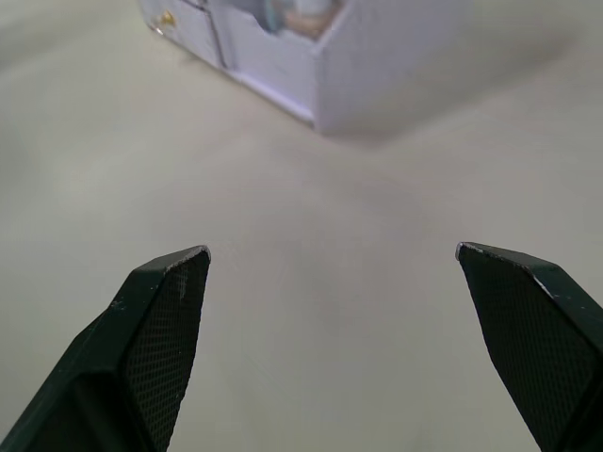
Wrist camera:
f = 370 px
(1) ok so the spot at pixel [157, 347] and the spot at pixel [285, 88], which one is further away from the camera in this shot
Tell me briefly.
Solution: Farther: the spot at pixel [285, 88]
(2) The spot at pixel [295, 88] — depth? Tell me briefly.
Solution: 0.28m, roughly.
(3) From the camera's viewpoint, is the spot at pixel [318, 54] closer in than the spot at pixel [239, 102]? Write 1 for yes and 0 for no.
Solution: 1
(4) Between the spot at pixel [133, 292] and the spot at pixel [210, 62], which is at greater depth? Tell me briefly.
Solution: the spot at pixel [210, 62]
